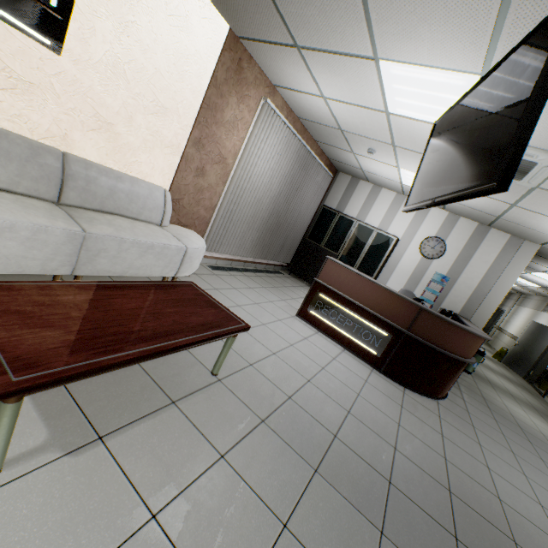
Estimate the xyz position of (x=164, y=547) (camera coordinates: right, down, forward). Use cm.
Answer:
(-48, 119, 120)

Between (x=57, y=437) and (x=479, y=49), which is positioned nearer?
(x=57, y=437)

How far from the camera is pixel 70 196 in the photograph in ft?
9.09

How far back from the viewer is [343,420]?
104 inches

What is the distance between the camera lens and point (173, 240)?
3.47 m

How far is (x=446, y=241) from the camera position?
6715mm

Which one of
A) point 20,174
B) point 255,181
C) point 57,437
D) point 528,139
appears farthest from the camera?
point 255,181

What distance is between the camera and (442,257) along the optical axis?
6750 millimetres

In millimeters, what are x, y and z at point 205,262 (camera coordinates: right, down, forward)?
(-1332, -226, 5363)

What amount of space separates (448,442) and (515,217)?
4251 mm

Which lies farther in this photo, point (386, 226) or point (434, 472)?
point (386, 226)

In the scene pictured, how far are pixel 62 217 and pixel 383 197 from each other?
23.4 feet

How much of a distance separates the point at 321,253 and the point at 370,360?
152 inches

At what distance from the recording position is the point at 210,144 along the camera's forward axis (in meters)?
4.13

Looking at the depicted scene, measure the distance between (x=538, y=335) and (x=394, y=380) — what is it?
10.1 m

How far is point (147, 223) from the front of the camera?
3.62m

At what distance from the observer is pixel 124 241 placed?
2801 millimetres

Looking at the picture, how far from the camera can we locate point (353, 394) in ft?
10.5

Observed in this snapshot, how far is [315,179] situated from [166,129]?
4.27 m

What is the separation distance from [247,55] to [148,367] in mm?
4261

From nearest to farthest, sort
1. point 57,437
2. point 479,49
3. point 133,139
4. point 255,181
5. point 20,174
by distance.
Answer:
1. point 57,437
2. point 479,49
3. point 20,174
4. point 133,139
5. point 255,181

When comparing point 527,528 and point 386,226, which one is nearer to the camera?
point 527,528

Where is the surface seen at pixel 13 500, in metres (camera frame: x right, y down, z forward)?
(-1.06, 0.92, 1.12)
